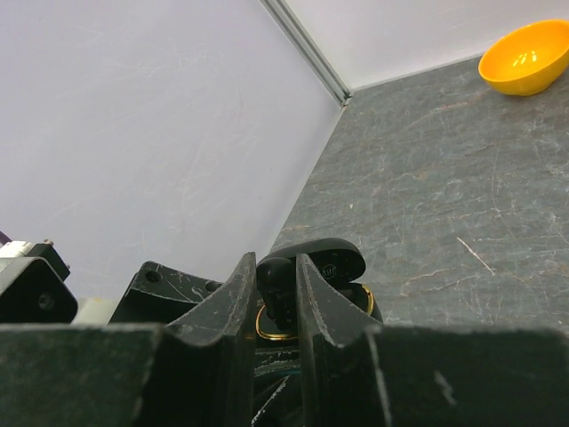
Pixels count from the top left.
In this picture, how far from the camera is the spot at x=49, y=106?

around 0.513 metres

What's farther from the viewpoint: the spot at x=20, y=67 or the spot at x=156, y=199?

the spot at x=156, y=199

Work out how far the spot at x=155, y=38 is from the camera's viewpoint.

around 0.605 metres

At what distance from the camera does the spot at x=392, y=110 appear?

around 0.689 metres

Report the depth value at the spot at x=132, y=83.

around 0.585 metres

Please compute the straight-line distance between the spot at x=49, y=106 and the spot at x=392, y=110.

around 0.595 metres

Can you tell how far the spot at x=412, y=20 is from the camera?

around 0.651 metres

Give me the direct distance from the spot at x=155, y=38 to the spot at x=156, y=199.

around 0.283 metres

